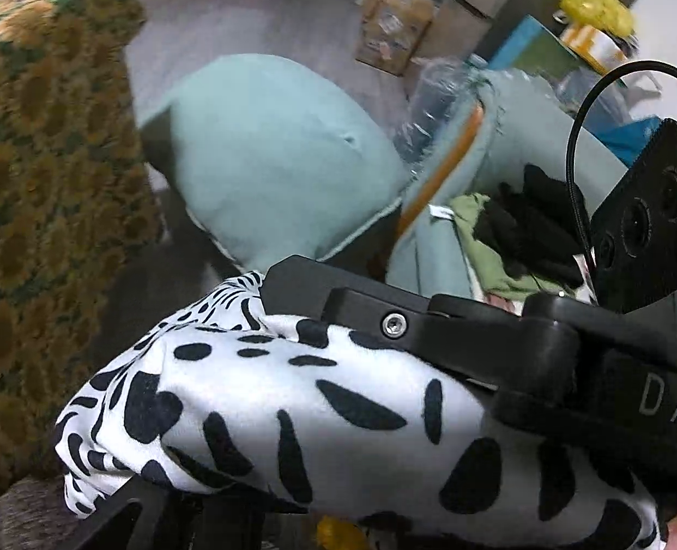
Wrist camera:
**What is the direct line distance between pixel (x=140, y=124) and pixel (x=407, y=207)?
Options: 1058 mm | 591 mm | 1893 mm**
591 mm

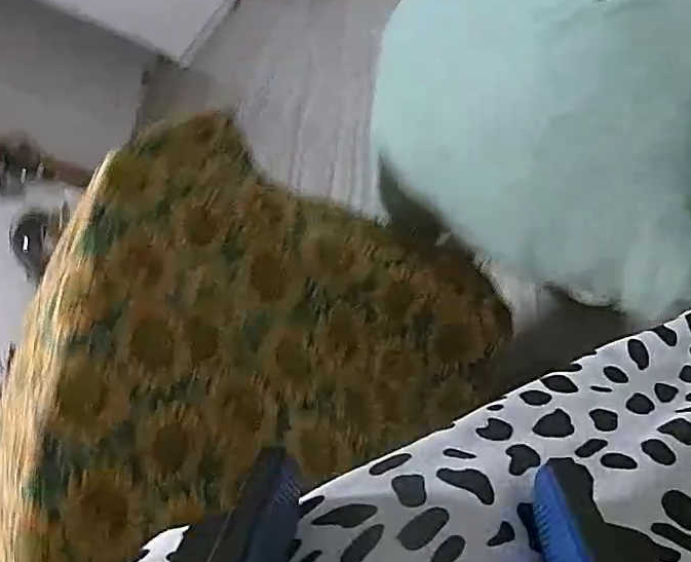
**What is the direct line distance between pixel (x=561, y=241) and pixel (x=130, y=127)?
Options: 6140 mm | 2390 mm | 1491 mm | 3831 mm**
3831 mm

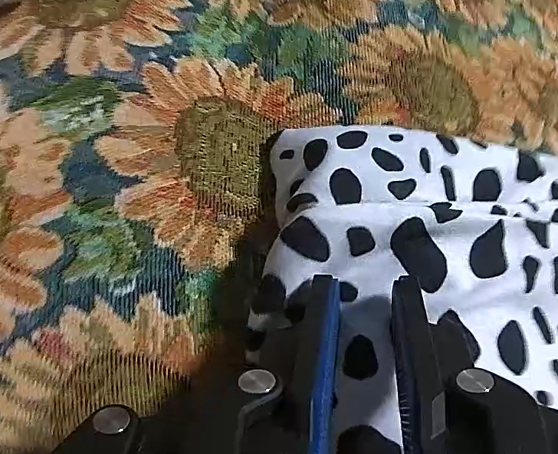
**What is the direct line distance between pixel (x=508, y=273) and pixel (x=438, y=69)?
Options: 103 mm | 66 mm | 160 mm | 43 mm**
103 mm

